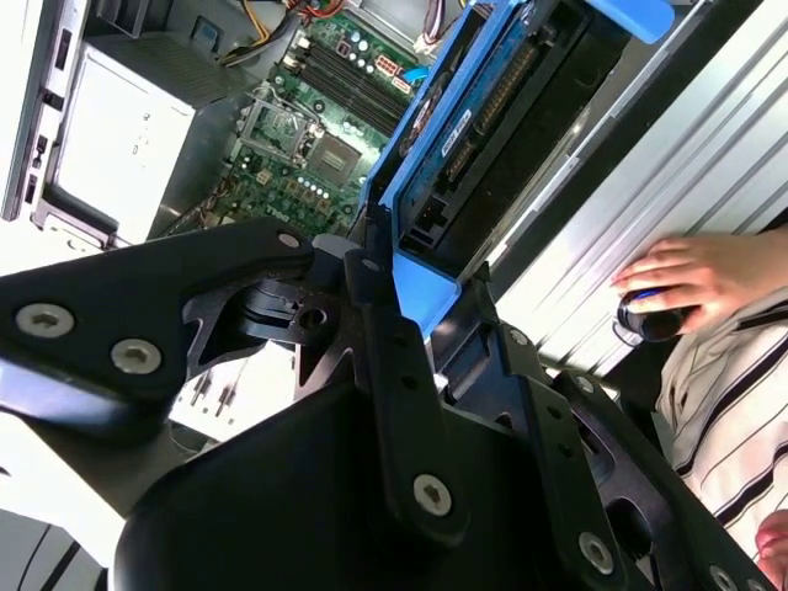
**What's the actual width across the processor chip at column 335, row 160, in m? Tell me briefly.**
About 0.042 m, judging by the image.

